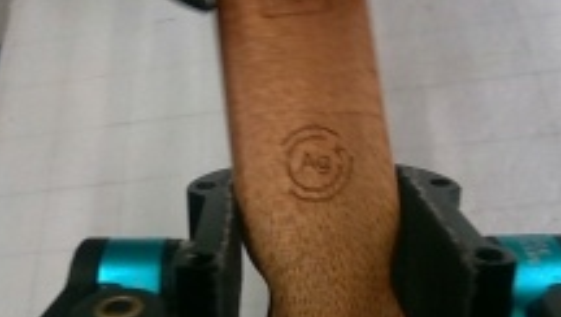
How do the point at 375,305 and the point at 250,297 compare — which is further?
the point at 250,297

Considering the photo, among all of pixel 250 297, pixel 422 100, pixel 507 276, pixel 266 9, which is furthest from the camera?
pixel 422 100

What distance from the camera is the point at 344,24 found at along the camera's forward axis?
83 millimetres

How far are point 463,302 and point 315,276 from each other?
21 mm

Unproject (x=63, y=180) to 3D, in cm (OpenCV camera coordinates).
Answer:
(-6.5, 0.7, 16.6)

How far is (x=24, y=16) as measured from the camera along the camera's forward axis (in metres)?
0.205

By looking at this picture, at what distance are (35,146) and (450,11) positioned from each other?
135mm

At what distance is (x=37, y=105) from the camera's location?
18.3 cm

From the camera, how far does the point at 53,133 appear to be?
0.176 meters

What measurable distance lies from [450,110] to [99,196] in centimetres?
10.2

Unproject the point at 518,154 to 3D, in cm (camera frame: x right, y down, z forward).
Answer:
(6.2, -0.1, 14.9)

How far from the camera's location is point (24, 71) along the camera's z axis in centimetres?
19.2

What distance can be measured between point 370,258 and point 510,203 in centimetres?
7.9

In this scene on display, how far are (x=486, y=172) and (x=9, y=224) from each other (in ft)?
0.442

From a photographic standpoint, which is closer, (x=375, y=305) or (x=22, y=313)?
(x=375, y=305)

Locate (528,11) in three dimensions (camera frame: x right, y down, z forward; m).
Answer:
(0.073, -0.043, 0.172)

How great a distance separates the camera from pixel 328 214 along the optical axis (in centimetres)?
7.9

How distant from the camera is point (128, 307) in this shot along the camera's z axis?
0.217ft

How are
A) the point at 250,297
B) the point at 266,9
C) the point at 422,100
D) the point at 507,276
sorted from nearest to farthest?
the point at 507,276 → the point at 266,9 → the point at 250,297 → the point at 422,100

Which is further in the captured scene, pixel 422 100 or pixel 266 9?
pixel 422 100

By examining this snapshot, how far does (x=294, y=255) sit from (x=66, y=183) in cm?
11.1

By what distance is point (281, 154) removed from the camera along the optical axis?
80 mm

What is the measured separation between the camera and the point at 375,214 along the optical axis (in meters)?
0.079
